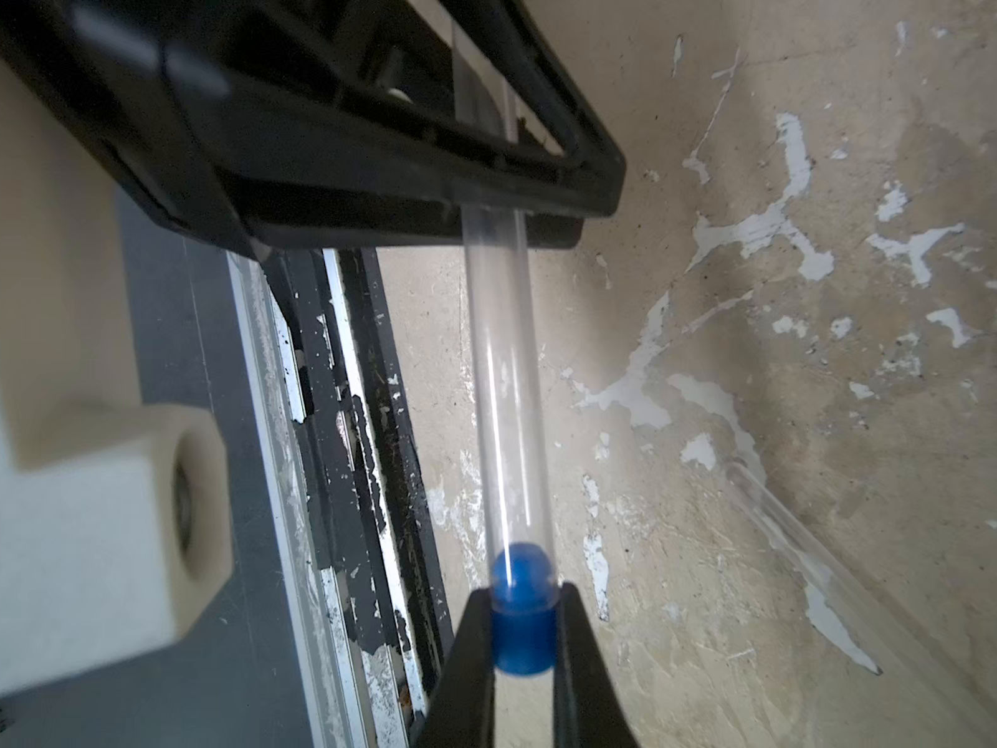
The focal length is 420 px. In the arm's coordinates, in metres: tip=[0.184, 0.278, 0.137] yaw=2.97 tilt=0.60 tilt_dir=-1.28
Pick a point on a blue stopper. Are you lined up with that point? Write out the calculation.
Blue stopper: pixel (523, 642)
Going straight down, the gripper lands at: (519, 611)
Offset right in the picture ~ 0.005 m
Offset up in the picture ~ 0.001 m
Picture right, in the arm's axes = (cos(yaw), sin(yaw)) = (cos(2.97), sin(2.97)) = (-0.985, 0.171)
Picture up, in the arm's axes = (-sin(yaw), cos(yaw)) = (-0.171, -0.985)
Move = offset right * picture right + offset up * picture up = 0.005 * (-0.985, 0.171) + 0.001 * (-0.171, -0.985) = (-0.005, 0.000) m
Target = tip + move = (0.184, 0.278) + (-0.005, 0.000) = (0.179, 0.278) m
Length of the move = sqrt((-0.005)**2 + 0.000**2) = 0.005 m
Lined up (within 0.02 m)? 0.005 < 0.02, so yes
